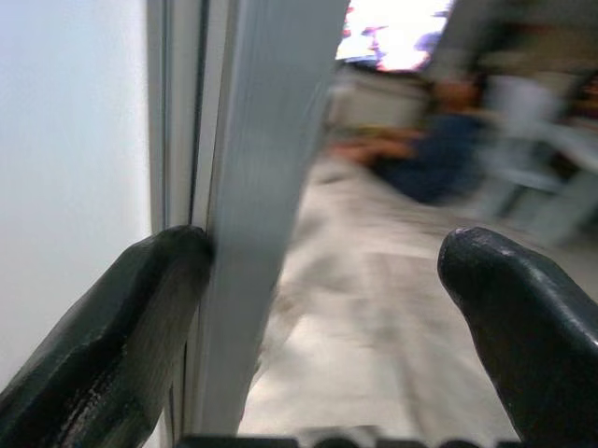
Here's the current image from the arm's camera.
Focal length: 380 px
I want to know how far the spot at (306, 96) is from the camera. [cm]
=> 7.8
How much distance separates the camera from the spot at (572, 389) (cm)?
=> 6.1
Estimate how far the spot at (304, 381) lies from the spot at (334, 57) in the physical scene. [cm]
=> 89.2
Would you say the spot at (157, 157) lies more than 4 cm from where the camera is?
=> Yes.
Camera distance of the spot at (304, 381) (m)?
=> 0.874
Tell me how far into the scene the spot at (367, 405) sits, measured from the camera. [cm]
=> 86.8
